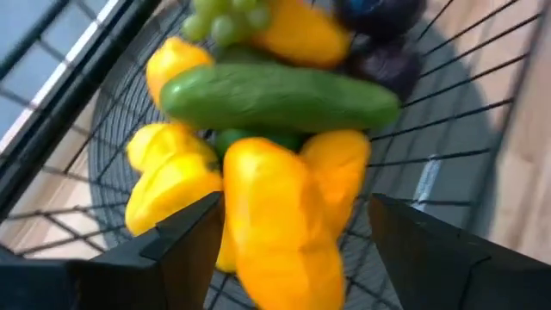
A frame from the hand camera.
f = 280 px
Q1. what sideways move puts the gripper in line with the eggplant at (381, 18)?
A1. About 5.8 cm right, I think.

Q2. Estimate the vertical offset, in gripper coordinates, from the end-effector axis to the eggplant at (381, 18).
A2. It's 7.9 cm up in the gripper's frame.

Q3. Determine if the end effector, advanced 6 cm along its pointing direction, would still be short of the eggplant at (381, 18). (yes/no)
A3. Yes.

